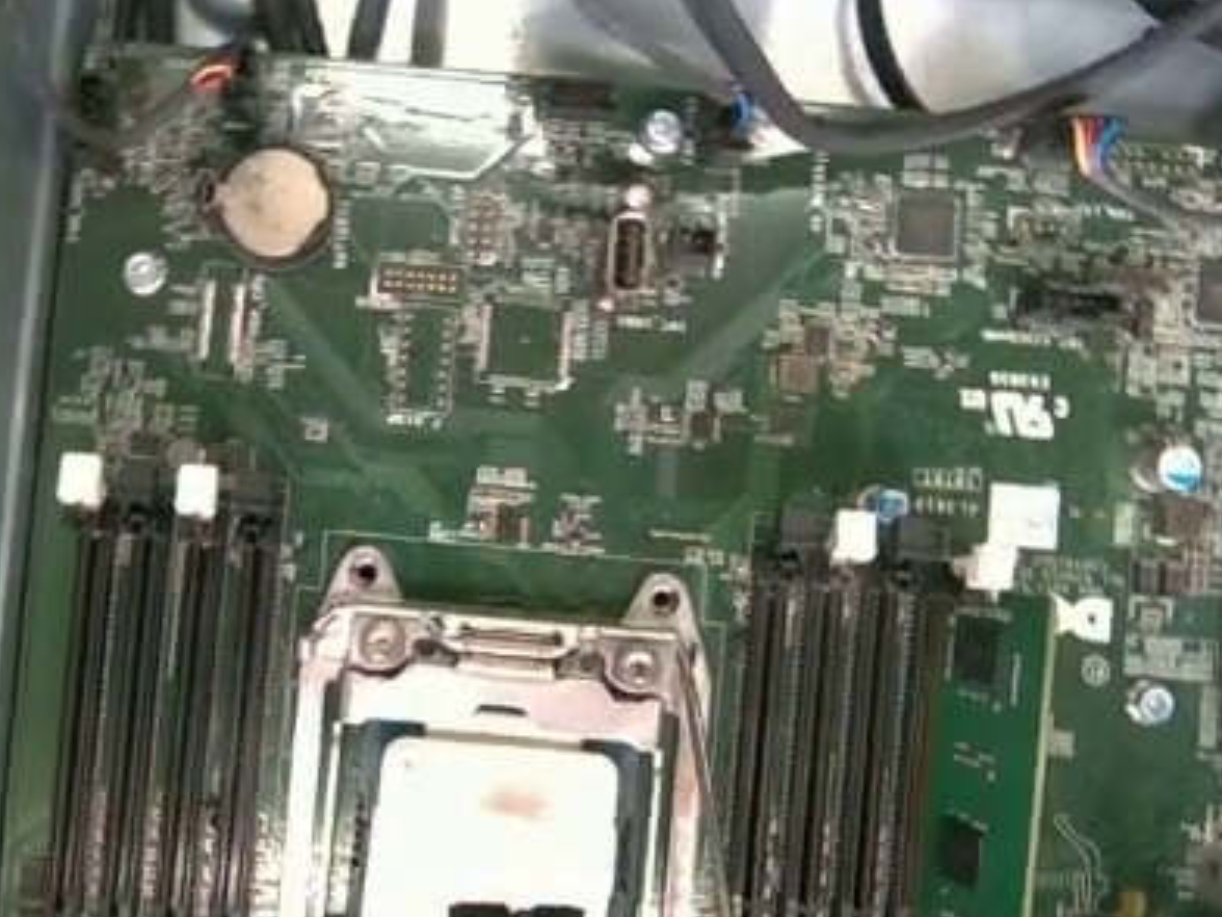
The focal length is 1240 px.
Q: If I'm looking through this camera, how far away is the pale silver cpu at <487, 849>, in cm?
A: About 22.0 cm from the camera.
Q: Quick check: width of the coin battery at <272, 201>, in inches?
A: I'd estimate 0.8 in.
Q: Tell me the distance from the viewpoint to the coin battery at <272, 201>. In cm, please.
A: The depth is 22.7 cm.
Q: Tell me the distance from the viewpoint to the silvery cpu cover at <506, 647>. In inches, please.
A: Roughly 8.8 in from the viewpoint.
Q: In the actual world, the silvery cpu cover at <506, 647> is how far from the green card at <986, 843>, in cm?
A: Estimated: 8.7 cm.
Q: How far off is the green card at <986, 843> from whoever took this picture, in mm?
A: Approximately 205 mm.
